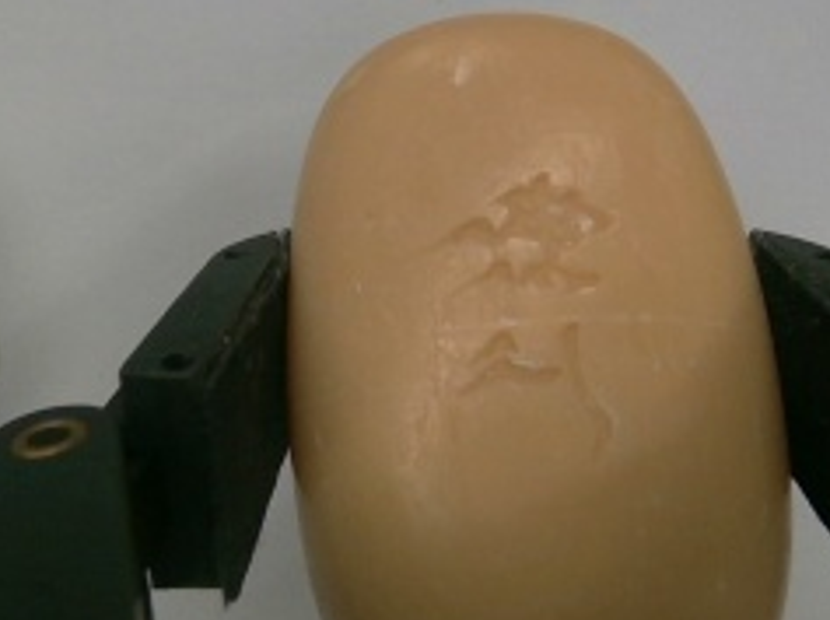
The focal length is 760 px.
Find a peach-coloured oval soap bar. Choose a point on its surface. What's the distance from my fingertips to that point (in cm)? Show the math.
Where the fingertips would meet: at (510, 285), depth ~ 11.2 cm
Peach-coloured oval soap bar: at (541, 457), depth ~ 7.3 cm
Ahead = object depth - fingertip depth = 7.3 - 11.2 = -3.9 cm
Right of the fingertips ~ -0.1 cm
Down from the fingertips ~ 1.4 cm
Total distance = sqrt(ahead**2 + right**2 + down**2) = sqrt((-3.9)**2 + (-0.1)**2 + 1.4**2) = 4.1 cm
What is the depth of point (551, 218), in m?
0.081
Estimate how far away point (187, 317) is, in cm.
7.7
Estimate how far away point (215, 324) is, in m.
0.075
